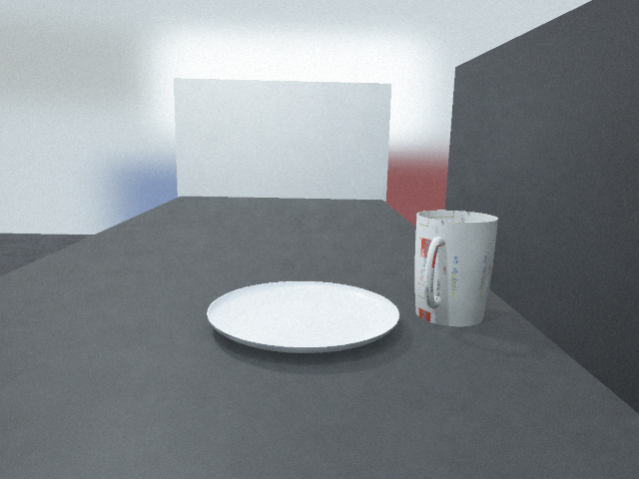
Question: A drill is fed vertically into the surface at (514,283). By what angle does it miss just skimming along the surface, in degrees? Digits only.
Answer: 0

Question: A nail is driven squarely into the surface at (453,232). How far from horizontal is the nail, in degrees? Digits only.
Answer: 0

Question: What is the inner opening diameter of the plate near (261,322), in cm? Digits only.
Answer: 21.6

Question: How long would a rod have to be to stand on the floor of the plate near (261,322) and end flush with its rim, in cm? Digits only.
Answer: 1.7

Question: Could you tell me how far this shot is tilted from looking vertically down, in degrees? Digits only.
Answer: 78

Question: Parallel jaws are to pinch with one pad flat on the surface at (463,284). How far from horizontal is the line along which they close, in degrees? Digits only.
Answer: 3

